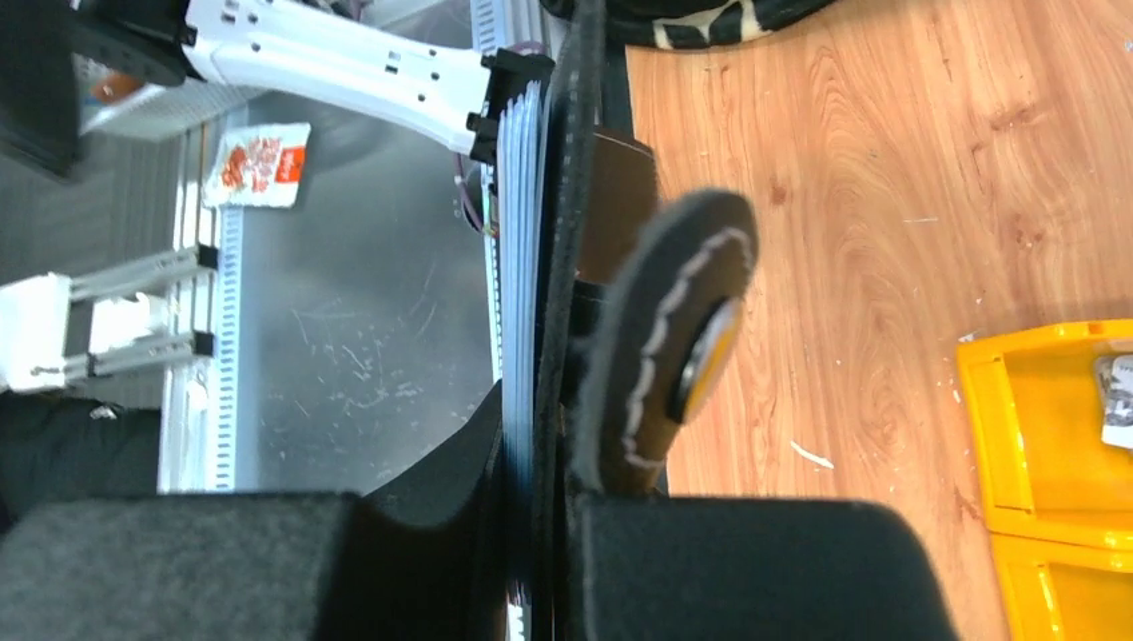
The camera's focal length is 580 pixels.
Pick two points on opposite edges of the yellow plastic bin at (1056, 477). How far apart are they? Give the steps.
Real span ≈ 12.2 cm
Opposite edges: (1045, 327), (1045, 540)
Apparent span = 540 - 327 = 213 px
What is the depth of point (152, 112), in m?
0.71
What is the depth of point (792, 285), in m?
0.46
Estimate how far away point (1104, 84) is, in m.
0.40
